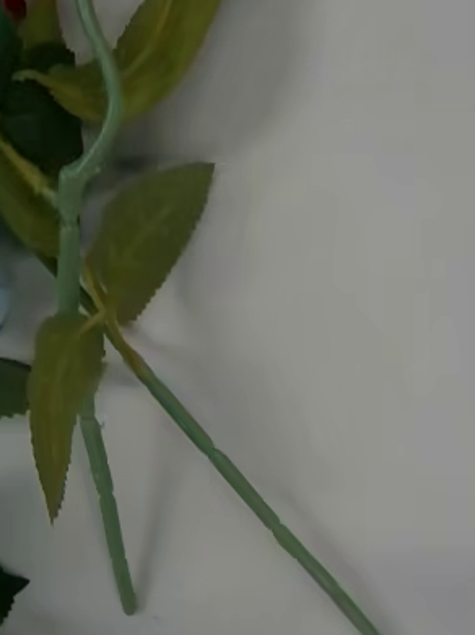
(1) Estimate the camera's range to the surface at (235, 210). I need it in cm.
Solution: 20.6cm
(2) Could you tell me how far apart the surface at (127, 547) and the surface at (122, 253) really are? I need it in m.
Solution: 0.119m
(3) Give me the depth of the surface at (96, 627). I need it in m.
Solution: 0.252m
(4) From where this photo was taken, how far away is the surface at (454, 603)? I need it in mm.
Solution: 214mm
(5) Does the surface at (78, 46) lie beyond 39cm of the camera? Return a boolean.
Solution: false
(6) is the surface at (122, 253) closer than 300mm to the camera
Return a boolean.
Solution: true
